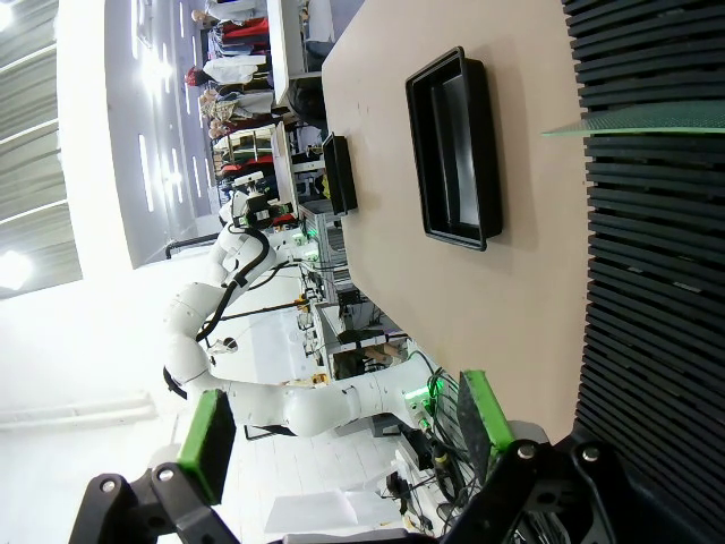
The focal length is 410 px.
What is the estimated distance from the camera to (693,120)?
13.9 centimetres

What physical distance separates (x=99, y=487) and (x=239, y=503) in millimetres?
3598

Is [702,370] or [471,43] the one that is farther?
[471,43]

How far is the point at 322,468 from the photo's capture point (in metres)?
3.422

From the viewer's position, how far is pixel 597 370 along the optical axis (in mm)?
250

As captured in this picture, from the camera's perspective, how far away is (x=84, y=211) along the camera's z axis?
3.640m

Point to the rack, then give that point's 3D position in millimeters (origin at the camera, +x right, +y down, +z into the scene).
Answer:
(657,285), at (165, 2, 190)

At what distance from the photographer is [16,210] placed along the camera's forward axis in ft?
11.038

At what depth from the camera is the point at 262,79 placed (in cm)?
399.3

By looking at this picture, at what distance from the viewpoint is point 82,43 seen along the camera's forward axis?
3.228m

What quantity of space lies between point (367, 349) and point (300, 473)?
1397mm

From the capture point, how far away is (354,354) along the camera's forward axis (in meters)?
2.996

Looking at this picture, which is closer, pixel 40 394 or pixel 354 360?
pixel 354 360

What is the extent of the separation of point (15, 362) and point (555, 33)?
18.402 feet

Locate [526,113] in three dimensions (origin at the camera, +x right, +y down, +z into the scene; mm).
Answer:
(133, -138, 301)

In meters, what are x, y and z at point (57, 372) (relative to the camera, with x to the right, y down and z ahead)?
(-3.608, 1.062, 3.790)

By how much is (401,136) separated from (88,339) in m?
4.639

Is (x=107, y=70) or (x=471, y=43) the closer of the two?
(x=471, y=43)
